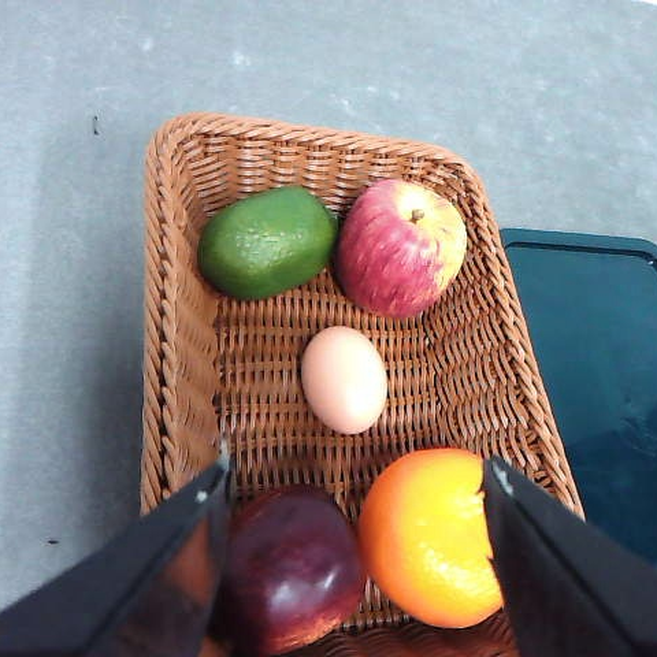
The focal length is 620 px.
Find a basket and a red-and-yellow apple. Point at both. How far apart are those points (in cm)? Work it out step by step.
Basket: at (223, 356), depth ≈ 33.7 cm
Red-and-yellow apple: at (403, 245), depth ≈ 32.4 cm
Offset in the image plane ≈ 11.3 cm
Depth offset = 33.7 - 32.4 = 1.3 cm
Distance = √(offset in the image plane² + depth offset²) = √(11.3² + 1.3²) = 11.4 cm
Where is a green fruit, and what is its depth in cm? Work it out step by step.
Pixel: (268, 242)
Edges: (201, 270), (332, 216)
Apparent span = √((332 - 201)² + (270 - 216)²) = 142 px
Actual span ≈ 7.7 cm
Distance from the camera = focal length × actual span / apparent span = 620 × 7.7 / 142 = 33.6 cm
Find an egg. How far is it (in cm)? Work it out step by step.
Pixel: (344, 382)
Edges: (344, 326), (344, 433)
Apparent span = 433 - 326 = 107 px
Actual span ≈ 5.7 cm
Distance from the camera = focal length × actual span / apparent span = 620 × 5.7 / 107 = 33.0 cm
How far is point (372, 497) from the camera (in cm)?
28.7
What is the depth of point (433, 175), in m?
0.39
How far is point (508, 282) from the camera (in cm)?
35.5
